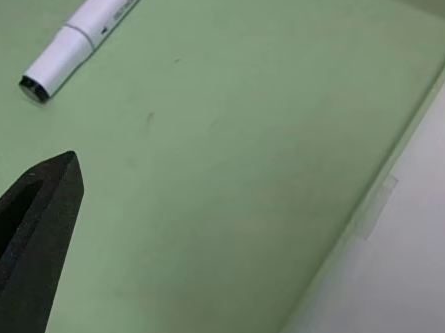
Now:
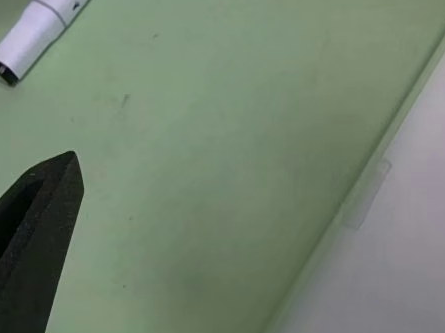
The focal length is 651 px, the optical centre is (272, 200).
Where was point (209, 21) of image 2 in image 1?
[228, 48]
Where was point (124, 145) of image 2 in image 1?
[147, 159]
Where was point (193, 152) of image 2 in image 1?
[212, 166]
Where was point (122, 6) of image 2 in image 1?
[147, 32]
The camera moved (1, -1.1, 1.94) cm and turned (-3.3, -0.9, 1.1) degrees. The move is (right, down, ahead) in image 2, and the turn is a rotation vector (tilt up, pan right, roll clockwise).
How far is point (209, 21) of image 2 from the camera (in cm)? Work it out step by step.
Same point in image 1: (228, 48)
Lens distortion: small
Corrected for the turn = (228, 48) rotated by (3.3, 0.9, -1.1) degrees = (234, 9)
Disparity in x = 234 - 209 = 25 px
Pixels from centre = 234 - 272 = -38 px
Depth = (focal length · move right - pixels from centre · move ahead) / disparity = (651 · 1 - (-38) · 1.94) / 25 = (651 - (-73.72)) / 25 = 724.72 / 25 = 29.0 cm
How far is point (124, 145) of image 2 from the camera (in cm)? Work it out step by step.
Same point in image 1: (147, 159)
Lens distortion: small
Corrected for the turn = (147, 159) rotated by (3.3, 0.9, -1.1) degrees = (156, 124)
Disparity in x = 156 - 124 = 32 px
Pixels from centre = 156 - 272 = -116 px
Depth = (focal length · move right - pixels from centre · move ahead) / disparity = (651 · 1 - (-116) · 1.94) / 32 = (651 - (-225.04)) / 32 = 876.04 / 32 = 27.4 cm
